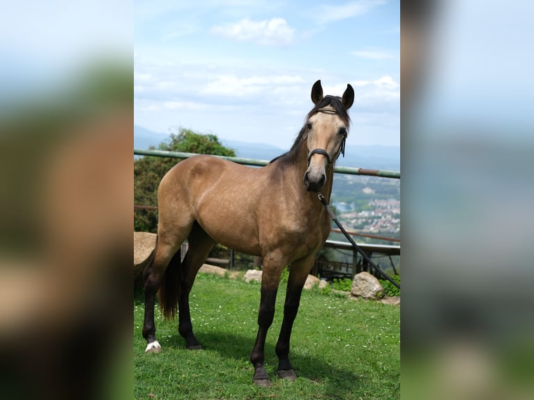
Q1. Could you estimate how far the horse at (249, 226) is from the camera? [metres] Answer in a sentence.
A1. The depth is 4.96 metres.

